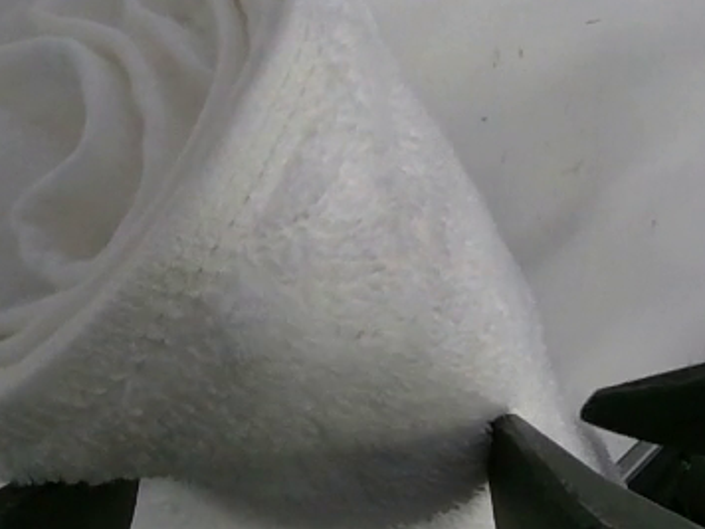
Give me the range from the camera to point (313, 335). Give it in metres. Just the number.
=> 0.107
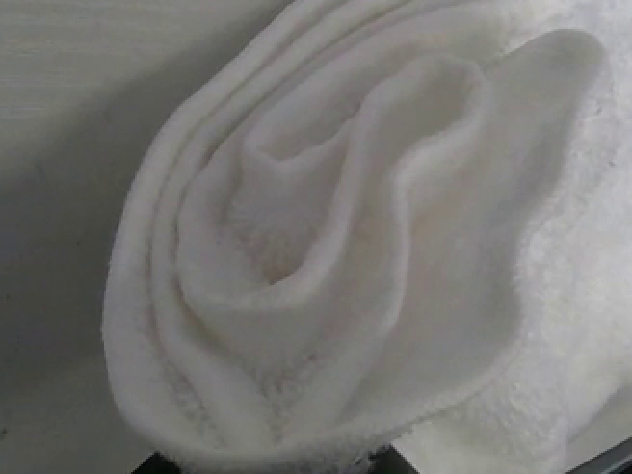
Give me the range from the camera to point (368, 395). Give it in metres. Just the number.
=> 0.109
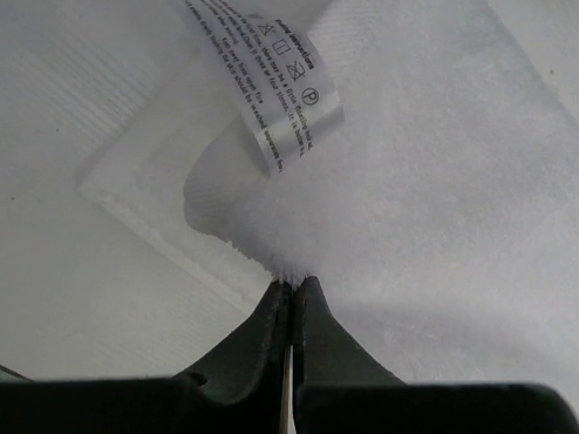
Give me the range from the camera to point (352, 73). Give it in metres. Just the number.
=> 0.220
